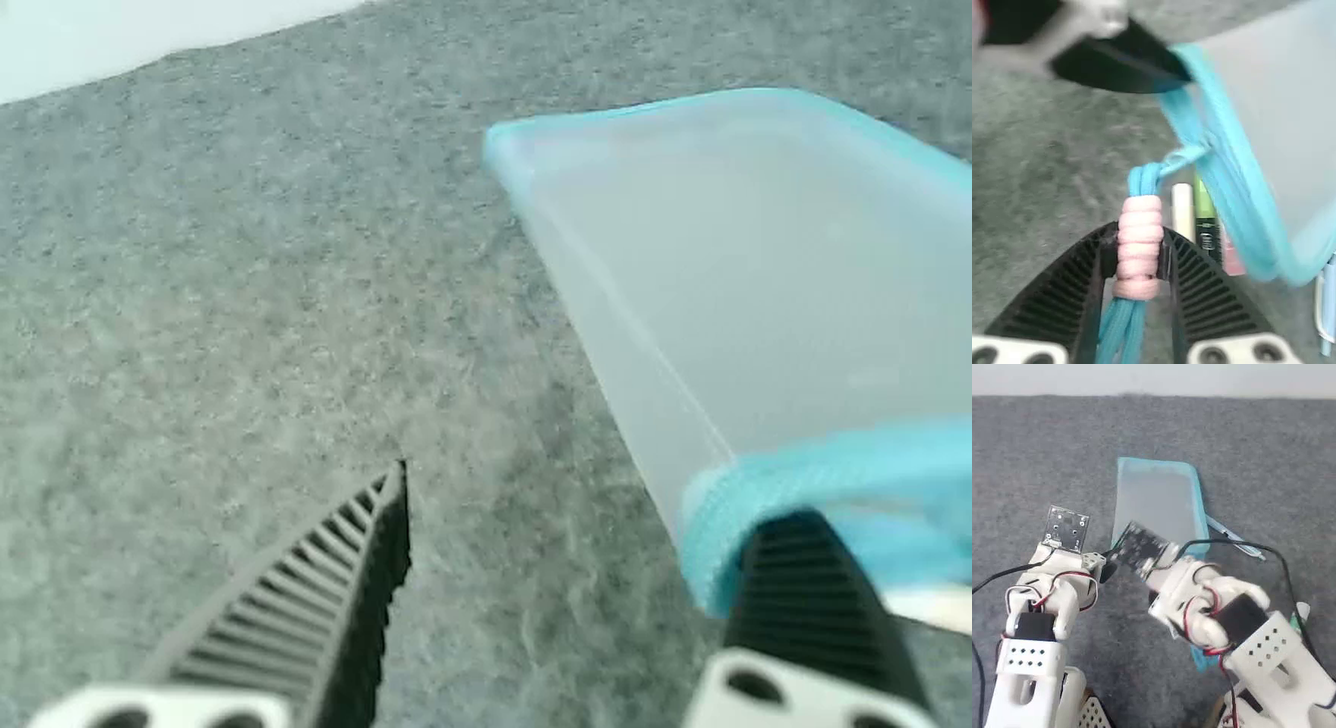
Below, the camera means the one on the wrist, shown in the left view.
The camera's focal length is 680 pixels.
Compare the depth of the spot at (482, 337) and the spot at (450, 140); which is closer to the camera?
[A] the spot at (482, 337) [B] the spot at (450, 140)
-> A
So is the spot at (130, 31) further from the camera than 74 centimetres, would you say?
[A] No [B] Yes
-> A
Note to self: check how much farther the spot at (499, 231) is from the camera than the spot at (216, 604).
[A] 71.4 centimetres [B] 8.9 centimetres [C] 35.6 centimetres [D] 17.8 centimetres
-> D
Which is nearest the camera out of the spot at (947, 624) and the spot at (443, 310)?
[A] the spot at (947, 624) [B] the spot at (443, 310)
-> A
